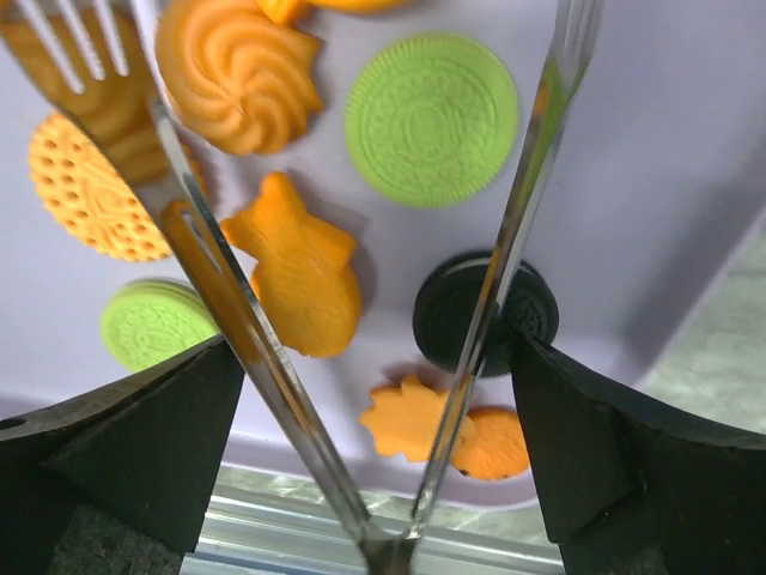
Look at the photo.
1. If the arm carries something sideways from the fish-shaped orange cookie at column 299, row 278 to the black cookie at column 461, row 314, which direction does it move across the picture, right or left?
Right.
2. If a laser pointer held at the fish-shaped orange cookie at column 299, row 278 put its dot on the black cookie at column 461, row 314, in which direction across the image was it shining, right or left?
Right.
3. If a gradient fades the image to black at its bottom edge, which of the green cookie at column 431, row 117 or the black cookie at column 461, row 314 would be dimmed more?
The black cookie.
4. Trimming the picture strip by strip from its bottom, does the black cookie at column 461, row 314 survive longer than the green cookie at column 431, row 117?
No.
